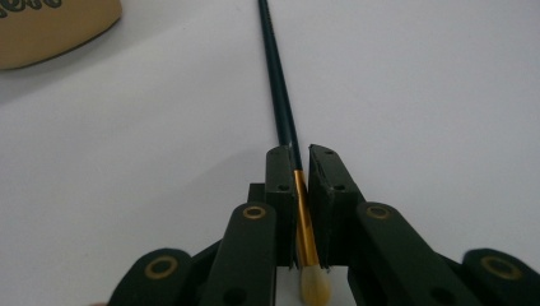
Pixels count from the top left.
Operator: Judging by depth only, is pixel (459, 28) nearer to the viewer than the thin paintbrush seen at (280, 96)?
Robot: no
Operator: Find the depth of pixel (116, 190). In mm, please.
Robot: I'd say 113 mm.
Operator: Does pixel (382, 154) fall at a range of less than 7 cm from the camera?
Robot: no
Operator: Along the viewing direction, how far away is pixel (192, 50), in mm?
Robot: That's 142 mm.
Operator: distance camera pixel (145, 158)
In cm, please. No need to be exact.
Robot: It's roughly 12 cm from the lens.
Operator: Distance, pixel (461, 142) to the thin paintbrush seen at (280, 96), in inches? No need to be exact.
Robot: Best guess: 3 in.
